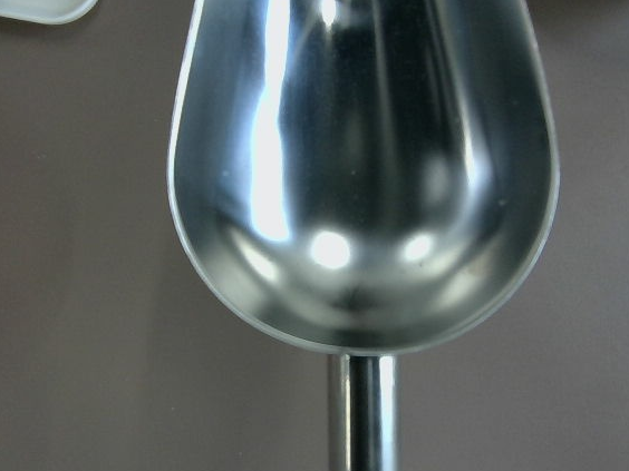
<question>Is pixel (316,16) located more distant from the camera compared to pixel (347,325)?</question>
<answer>Yes.</answer>
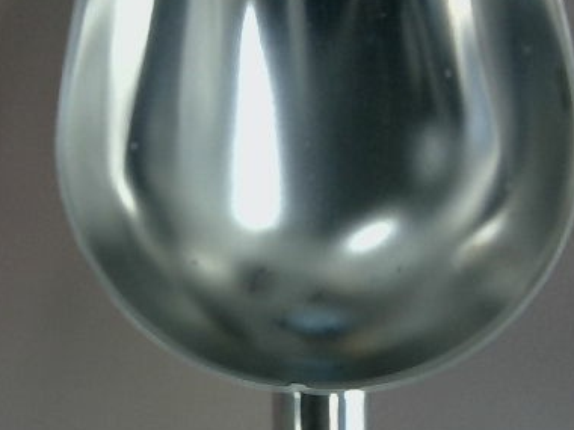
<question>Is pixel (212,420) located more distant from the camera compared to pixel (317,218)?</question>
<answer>Yes.</answer>
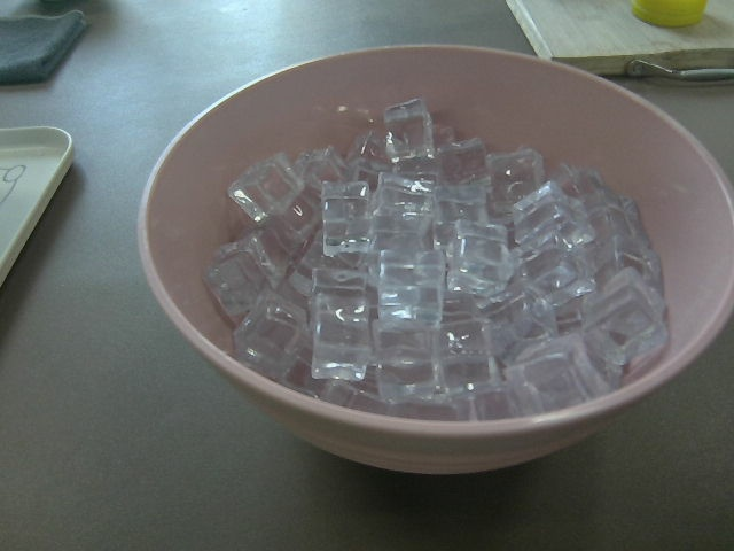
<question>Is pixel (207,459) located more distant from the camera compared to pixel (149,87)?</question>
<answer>No.</answer>
